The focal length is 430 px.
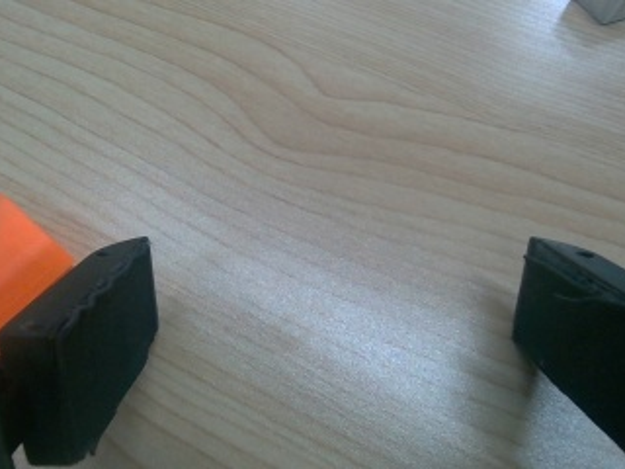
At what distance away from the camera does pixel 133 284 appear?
77mm

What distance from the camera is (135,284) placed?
0.08 metres

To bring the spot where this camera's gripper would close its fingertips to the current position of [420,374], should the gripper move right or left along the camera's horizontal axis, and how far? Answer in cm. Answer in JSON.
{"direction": "right", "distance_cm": 1.9}

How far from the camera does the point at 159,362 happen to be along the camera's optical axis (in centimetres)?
9.5

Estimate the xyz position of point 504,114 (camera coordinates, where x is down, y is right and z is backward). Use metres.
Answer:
(-0.037, 0.060, -0.133)

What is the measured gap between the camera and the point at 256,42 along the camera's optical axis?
0.482 feet

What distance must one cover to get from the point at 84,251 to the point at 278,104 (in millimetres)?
71

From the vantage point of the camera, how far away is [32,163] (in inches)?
4.73

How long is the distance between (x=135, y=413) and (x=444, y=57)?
140 millimetres

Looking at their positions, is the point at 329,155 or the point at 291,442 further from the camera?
the point at 329,155

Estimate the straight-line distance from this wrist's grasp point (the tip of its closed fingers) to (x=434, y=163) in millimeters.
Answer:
44

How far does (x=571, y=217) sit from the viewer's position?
116 mm

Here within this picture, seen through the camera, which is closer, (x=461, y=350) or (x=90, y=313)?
(x=90, y=313)

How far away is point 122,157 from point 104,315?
0.07 metres

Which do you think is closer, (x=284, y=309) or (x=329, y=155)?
(x=284, y=309)

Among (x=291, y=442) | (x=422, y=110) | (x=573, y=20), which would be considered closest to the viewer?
(x=291, y=442)

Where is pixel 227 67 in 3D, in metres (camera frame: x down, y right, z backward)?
(-0.056, -0.029, -0.141)

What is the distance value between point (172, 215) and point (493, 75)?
112 mm

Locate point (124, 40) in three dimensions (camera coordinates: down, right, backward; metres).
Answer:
(-0.068, -0.066, -0.146)

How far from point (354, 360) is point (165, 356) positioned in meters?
0.04

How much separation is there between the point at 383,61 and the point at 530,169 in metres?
0.06

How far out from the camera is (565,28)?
154 millimetres

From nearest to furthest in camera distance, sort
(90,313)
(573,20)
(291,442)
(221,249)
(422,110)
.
(90,313) < (291,442) < (221,249) < (422,110) < (573,20)

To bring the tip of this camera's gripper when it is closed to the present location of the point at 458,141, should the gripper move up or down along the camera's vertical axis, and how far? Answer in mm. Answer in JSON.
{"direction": "up", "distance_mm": 36}

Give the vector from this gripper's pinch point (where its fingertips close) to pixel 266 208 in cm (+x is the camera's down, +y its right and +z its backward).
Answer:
(-1.6, -1.7, -0.3)

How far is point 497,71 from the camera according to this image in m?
0.14

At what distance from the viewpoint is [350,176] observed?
0.12 meters
